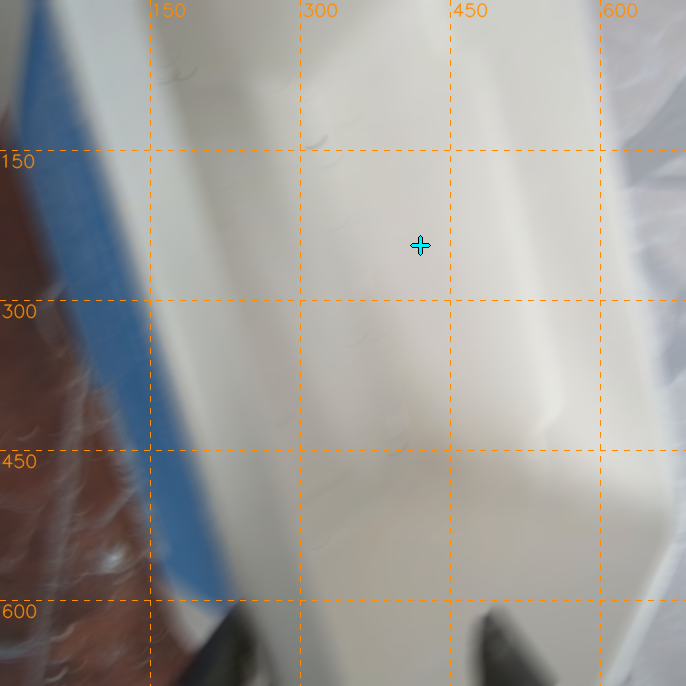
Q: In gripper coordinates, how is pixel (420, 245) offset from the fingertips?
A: You'd move 1.6 inches right, 0.8 inches up and 9.4 inches forward.
